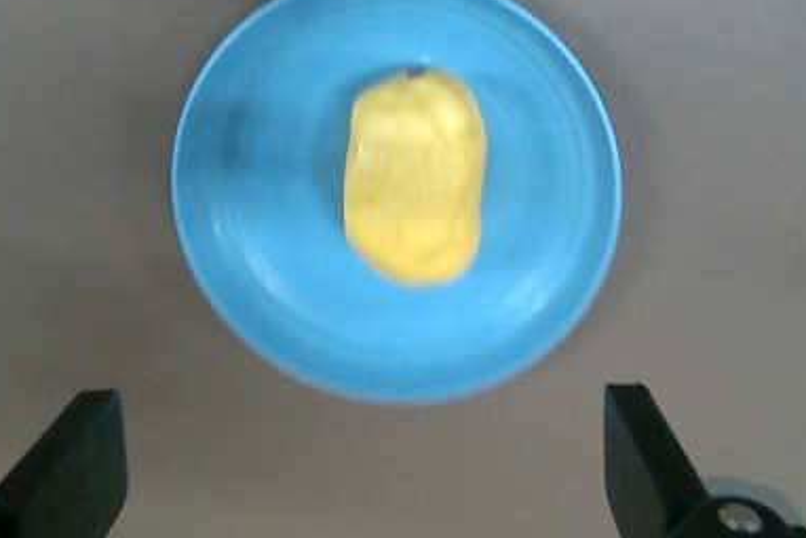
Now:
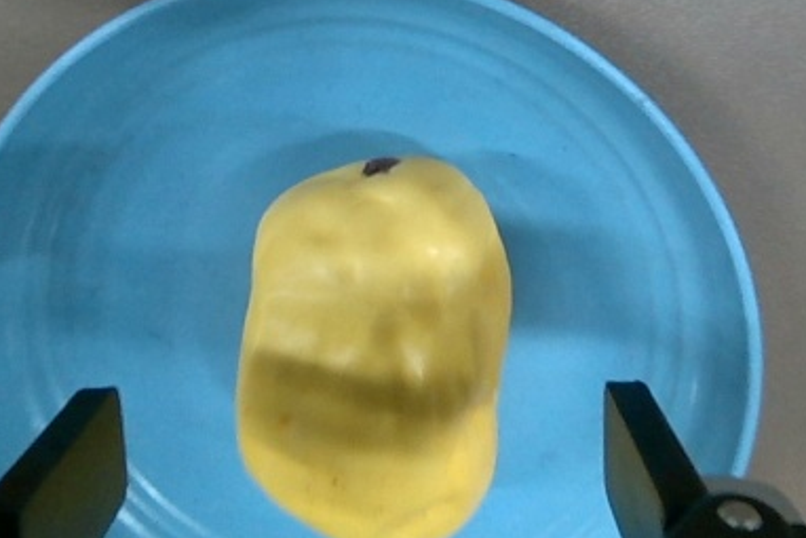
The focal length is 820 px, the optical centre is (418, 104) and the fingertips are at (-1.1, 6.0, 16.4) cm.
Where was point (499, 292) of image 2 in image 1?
[480, 137]
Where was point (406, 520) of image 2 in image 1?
[434, 255]
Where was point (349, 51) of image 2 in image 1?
[396, 17]
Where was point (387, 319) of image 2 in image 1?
[424, 147]
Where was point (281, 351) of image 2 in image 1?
[370, 166]
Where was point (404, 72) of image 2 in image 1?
[426, 27]
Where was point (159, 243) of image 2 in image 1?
[289, 127]
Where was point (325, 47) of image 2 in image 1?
[383, 15]
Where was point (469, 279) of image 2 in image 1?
[465, 128]
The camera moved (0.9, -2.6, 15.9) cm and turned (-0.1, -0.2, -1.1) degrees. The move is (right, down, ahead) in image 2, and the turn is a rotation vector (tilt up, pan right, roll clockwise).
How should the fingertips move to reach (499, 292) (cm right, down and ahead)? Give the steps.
Match in image 1: (480, 137)
Lens distortion: small
With the camera's turn undone = (480, 137) rotated by (0.1, 0.2, 1.1) degrees = (482, 137)
Shift in y = 137 - 292 = -155 px
Pixels from centre = 137 - 104 = 33 px
Depth = (focal length × move down - pixels from centre × move ahead) / shift = (820 × (-2.6) - 33 × 15.9) / (-155) = (-2132 - 524.7) / (-155) = -2656.7 / (-155) = 17.1 cm
Right of the camera = (x - centre x) × depth / focal length = (499 - 418) × 17.1 / 820 = 1.7 cm
Down from the camera = (y - centre y) × depth / focal length = (292 - 104) × 17.1 / 820 = 3.9 cm
Offset = (right, down, depth) - fingertips = (1.7, 3.9, 17.1) - (-1.1, 6.0, 16.4) = (2.8, -2.1, 0.7) cm
Is that point where the fingertips would close? no
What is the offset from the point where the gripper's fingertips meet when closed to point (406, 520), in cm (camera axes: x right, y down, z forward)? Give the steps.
Match in image 1: (434, 255)
Lens distortion: small
With the camera's turn undone = (434, 255) rotated by (0.1, 0.2, 1.1) degrees = (434, 254)
Shift in y = 254 - 520 = -266 px
Pixels from centre = 254 - 104 = 150 px
Depth = (focal length × move down - pixels from centre × move ahead) / shift = (820 × (-2.6) - 150 × 15.9) / (-266) = (-2132 - 2385) / (-266) = -4517 / (-266) = 17.0 cm
Right of the camera = (x - centre x) × depth / focal length = (406 - 418) × 17.0 / 820 = -0.2 cm
Down from the camera = (y - centre y) × depth / focal length = (520 - 104) × 17.0 / 820 = 8.6 cm
Offset = (right, down, depth) - fingertips = (-0.2, 8.6, 17.0) - (-1.1, 6.0, 16.4) = (0.9, 2.6, 0.6) cm
Is that point where the fingertips would close? no
